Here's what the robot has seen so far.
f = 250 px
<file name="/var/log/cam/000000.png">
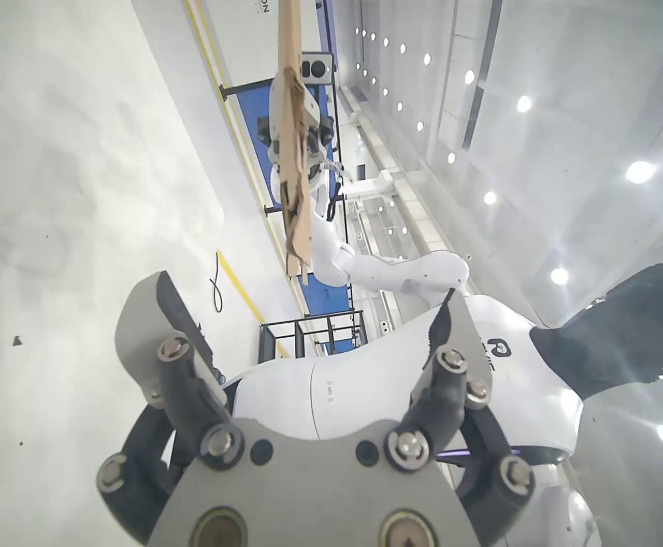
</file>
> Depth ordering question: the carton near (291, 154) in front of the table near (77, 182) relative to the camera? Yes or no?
yes
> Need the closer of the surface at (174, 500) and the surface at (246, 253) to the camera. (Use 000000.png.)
the surface at (174, 500)
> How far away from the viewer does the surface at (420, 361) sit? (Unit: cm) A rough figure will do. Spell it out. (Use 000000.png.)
forty-four centimetres
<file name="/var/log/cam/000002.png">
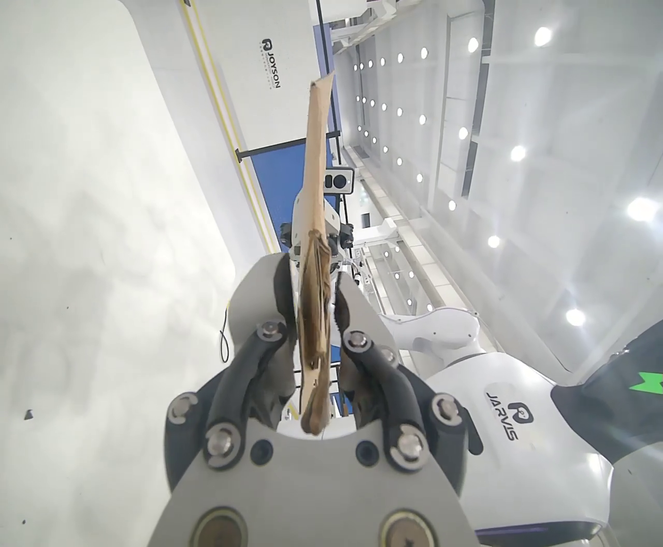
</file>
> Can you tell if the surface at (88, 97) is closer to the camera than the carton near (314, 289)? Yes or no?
no
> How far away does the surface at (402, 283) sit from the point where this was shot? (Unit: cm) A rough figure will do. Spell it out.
six hundred thirty-six centimetres
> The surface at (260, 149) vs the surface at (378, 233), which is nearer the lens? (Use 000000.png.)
the surface at (260, 149)
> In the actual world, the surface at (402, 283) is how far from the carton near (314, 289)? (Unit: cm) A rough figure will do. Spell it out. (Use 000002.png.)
six hundred sixty-three centimetres
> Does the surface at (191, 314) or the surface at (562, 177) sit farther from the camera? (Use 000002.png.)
the surface at (562, 177)
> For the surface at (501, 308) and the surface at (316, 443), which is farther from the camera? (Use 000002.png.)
the surface at (501, 308)
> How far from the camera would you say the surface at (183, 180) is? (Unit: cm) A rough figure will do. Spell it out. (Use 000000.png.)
fifty centimetres
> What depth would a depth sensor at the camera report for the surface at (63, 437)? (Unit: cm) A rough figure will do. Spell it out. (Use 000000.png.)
twenty-one centimetres
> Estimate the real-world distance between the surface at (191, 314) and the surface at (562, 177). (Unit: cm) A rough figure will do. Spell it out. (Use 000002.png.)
four hundred sixty-one centimetres
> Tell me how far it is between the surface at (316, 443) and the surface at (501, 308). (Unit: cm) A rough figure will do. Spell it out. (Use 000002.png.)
five hundred fifty-seven centimetres
